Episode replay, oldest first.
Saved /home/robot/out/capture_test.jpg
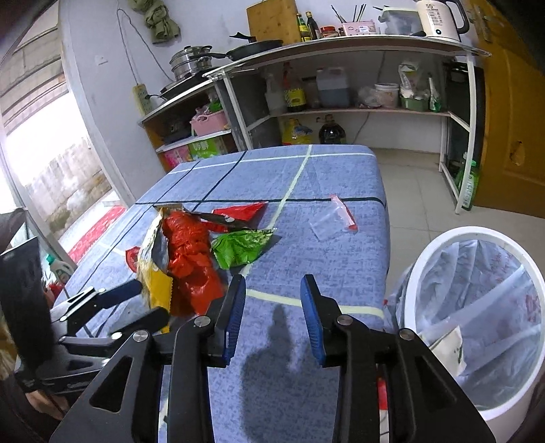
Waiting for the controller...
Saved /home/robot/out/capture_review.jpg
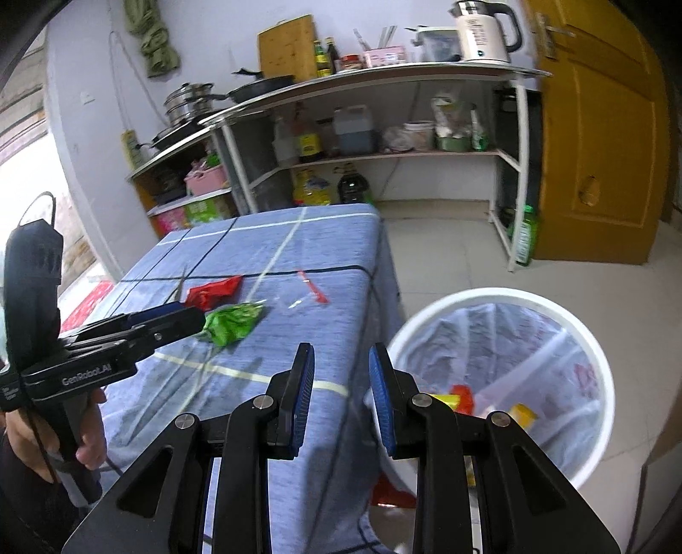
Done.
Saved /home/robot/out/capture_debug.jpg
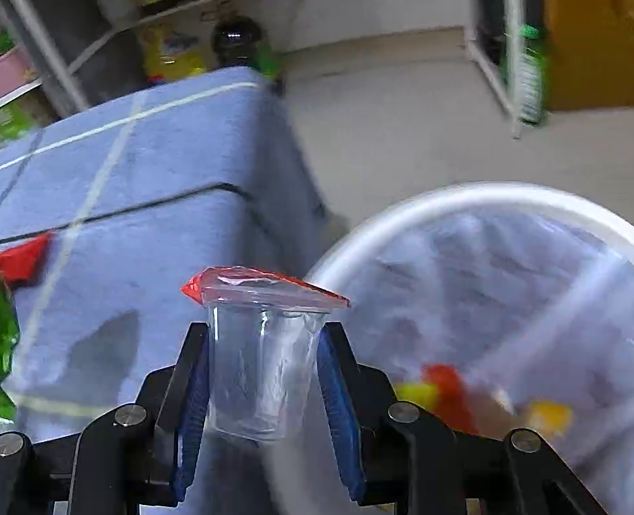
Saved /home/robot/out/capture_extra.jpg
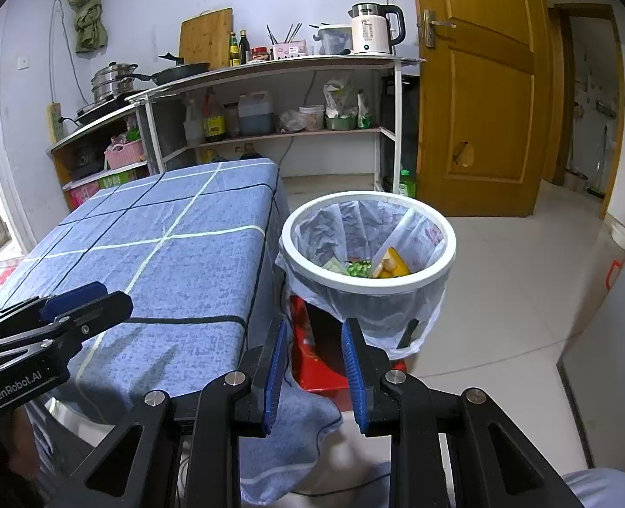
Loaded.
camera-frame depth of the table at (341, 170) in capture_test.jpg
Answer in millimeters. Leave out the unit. 332
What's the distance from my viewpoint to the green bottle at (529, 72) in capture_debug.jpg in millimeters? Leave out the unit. 750
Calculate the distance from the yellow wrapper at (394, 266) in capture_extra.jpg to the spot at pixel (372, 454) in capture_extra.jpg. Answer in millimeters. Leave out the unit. 396
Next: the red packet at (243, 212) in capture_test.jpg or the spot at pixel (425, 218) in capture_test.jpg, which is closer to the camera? red packet at (243, 212) in capture_test.jpg
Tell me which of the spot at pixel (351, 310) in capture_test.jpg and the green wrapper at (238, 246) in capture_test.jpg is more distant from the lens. green wrapper at (238, 246) in capture_test.jpg
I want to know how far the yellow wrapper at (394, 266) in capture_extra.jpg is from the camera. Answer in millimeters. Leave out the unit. 410
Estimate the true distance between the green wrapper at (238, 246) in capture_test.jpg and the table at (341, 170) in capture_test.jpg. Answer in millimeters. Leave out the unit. 220
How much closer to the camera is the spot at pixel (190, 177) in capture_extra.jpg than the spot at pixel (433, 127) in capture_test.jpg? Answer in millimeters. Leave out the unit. 227
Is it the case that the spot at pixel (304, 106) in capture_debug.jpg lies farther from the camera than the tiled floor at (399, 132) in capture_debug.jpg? yes
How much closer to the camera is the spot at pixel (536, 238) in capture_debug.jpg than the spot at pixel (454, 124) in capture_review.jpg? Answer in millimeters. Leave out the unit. 557
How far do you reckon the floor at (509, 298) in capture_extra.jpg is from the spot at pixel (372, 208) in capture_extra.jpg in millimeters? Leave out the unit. 669
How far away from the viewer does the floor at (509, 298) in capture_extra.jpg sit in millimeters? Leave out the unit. 729
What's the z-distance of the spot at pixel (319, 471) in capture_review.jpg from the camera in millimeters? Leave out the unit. 149
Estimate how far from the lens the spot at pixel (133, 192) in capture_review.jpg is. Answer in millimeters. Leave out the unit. 1023
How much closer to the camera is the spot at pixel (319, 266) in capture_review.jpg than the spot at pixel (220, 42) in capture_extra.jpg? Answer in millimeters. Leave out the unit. 638
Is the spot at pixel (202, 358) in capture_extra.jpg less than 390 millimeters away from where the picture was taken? yes
